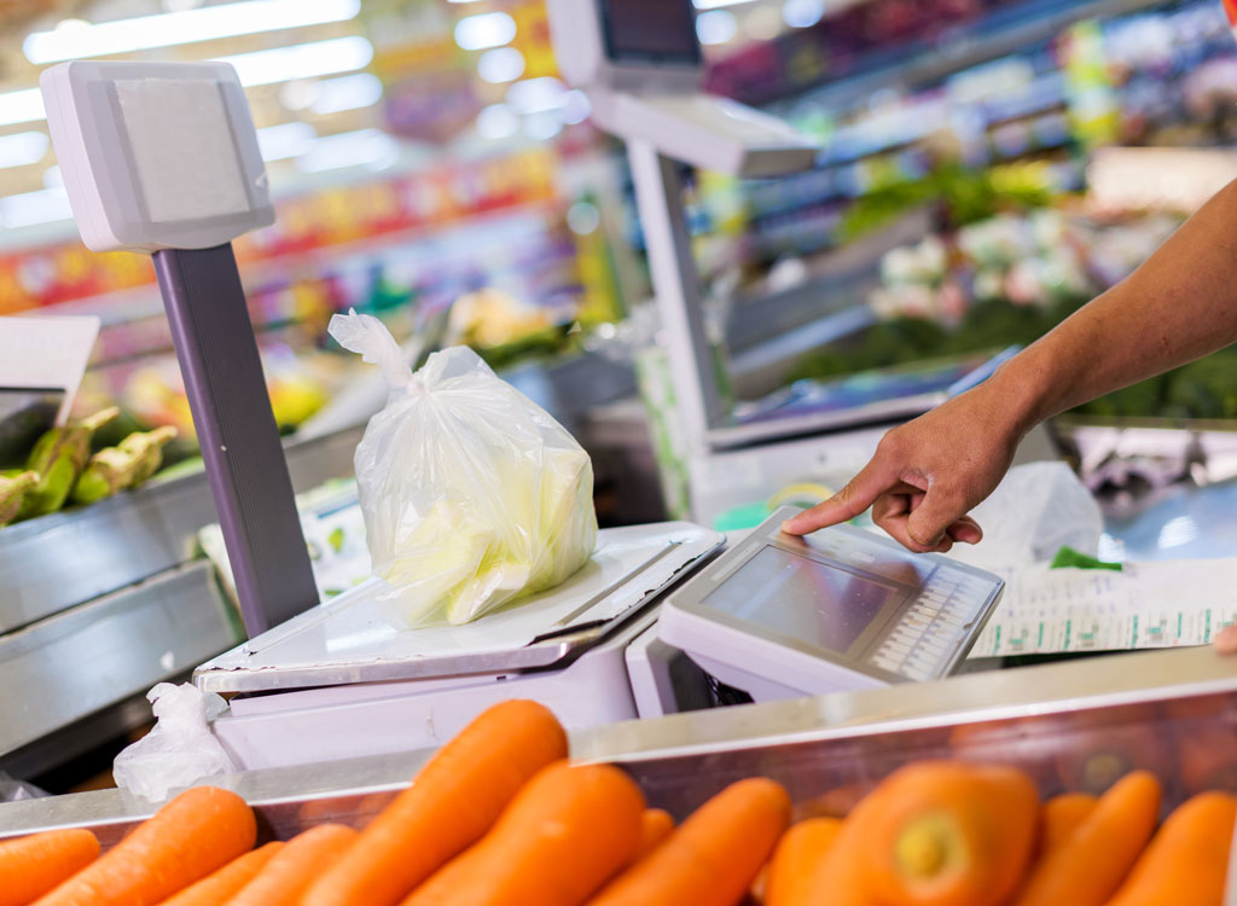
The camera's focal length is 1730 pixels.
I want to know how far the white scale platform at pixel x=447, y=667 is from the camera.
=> approx. 1.062 m
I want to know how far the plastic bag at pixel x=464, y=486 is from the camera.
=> approx. 1.127 m
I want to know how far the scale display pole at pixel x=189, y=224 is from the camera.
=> approx. 1.218 m
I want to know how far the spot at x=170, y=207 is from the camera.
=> approx. 1.205 m
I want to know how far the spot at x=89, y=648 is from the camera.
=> approx. 1.351 m
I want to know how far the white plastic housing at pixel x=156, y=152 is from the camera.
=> approx. 1.203 m
